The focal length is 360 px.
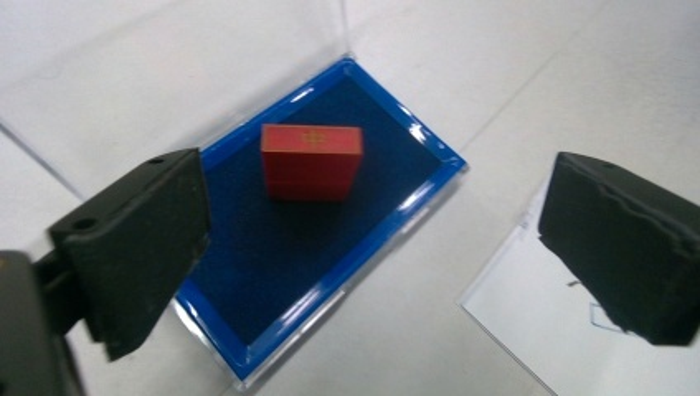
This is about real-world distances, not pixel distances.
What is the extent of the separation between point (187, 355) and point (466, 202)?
14.3 centimetres

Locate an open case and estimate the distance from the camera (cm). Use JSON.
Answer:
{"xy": [273, 273], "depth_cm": 14.1}

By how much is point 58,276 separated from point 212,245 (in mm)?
86

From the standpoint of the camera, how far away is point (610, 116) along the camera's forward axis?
22.0cm

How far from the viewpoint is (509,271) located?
17.0 centimetres

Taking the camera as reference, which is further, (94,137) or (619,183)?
(94,137)

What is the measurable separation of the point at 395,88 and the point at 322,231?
10.1 cm

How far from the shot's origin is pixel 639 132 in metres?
0.218

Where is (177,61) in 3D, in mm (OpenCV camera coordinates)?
(-93, -73, 191)

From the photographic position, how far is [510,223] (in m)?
0.181

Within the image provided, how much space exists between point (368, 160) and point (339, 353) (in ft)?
0.278

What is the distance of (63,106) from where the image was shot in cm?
17.2

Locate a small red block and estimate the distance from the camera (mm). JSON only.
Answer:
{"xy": [311, 162], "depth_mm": 124}

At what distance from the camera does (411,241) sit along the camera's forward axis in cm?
17.0

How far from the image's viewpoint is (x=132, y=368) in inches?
5.29

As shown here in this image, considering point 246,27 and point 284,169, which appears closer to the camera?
point 284,169

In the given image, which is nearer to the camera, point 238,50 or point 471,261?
point 471,261

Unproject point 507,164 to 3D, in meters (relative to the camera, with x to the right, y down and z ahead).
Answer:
(0.086, -0.019, 0.195)

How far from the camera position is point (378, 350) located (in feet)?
0.490
